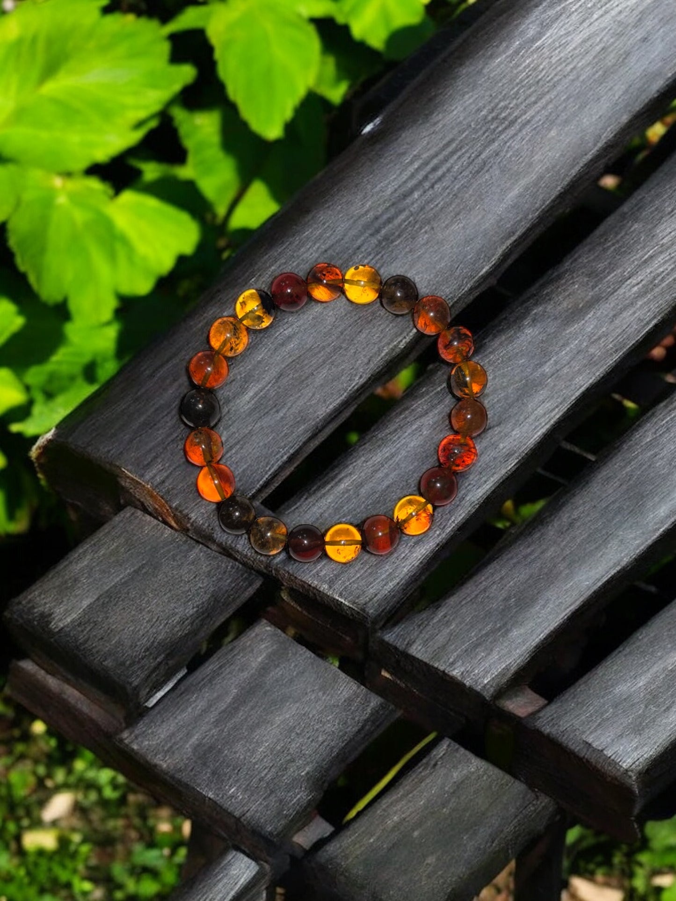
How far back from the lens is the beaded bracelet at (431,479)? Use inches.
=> 16.0 inches
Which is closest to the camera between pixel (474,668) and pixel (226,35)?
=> pixel (474,668)
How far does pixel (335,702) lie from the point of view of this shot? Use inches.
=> 15.7 inches
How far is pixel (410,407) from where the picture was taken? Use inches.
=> 16.7 inches
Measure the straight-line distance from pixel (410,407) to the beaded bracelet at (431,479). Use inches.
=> 1.0 inches
